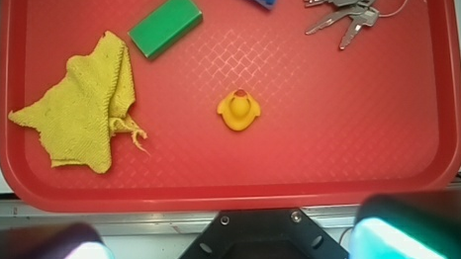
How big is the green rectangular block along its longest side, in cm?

6.0 centimeters

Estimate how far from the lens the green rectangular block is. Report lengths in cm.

26.7 centimeters

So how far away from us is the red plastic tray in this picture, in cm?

27.8 centimeters

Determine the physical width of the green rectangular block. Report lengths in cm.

3.1 centimeters

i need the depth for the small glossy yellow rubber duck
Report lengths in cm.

25.6 centimeters

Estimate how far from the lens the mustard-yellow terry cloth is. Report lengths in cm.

25.5 centimeters

